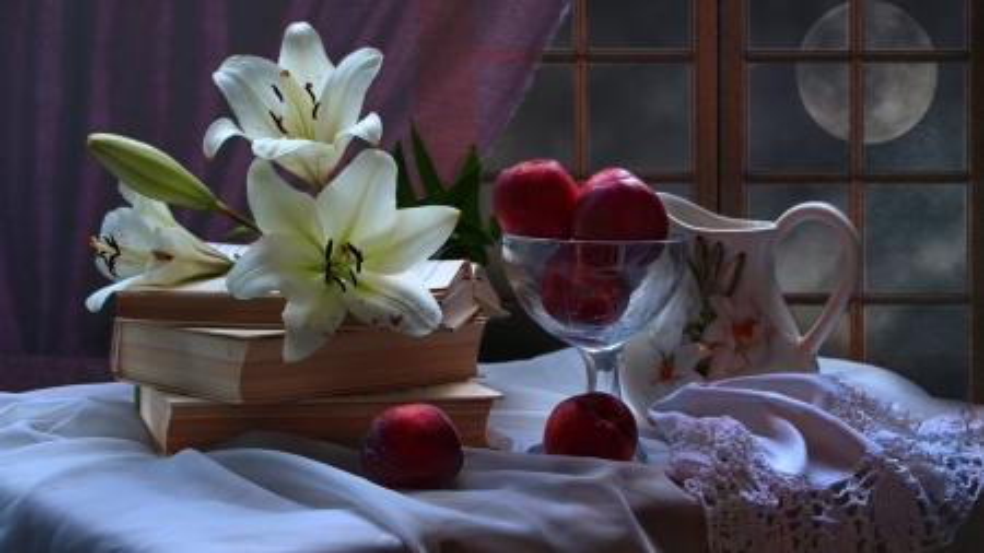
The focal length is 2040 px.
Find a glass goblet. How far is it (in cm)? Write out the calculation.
Position in the image: (595, 291)
Edge pixels: (506, 276), (665, 304)
Size in pixels = √((665 − 506)² + (304 − 276)²) = 161 px
Physical size ≈ 9.7 cm
Depth = focal length × physical size ÷ size in pixels = 2040 × 9.7 ÷ 161 = 122.9 cm
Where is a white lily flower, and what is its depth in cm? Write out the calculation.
Position in the image: (342, 252)
Edge pixels: (248, 250), (431, 254)
Size in pixels = √((431 − 248)² + (254 − 250)²) = 183 px
Physical size ≈ 10.6 cm
Depth = focal length × physical size ÷ size in pixels = 2040 × 10.6 ÷ 183 = 118.2 cm
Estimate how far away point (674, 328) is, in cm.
132.7
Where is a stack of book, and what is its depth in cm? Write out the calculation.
Position in the image: (311, 396)
Edge pixels: (110, 366), (477, 361)
Size in pixels = √((477 − 110)² + (366 − 361)²) = 367 px
Physical size ≈ 22.2 cm
Depth = focal length × physical size ÷ size in pixels = 2040 × 22.2 ÷ 367 = 123.4 cm
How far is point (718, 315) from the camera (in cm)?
132.9
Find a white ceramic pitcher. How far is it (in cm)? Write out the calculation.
Position in the image: (735, 302)
Edge pixels: (626, 385), (845, 217)
Size in pixels = √((845 − 626)² + (385 − 217)²) = 276 px
Physical size ≈ 18.1 cm
Depth = focal length × physical size ÷ size in pixels = 2040 × 18.1 ÷ 276 = 133.8 cm
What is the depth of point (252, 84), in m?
1.25
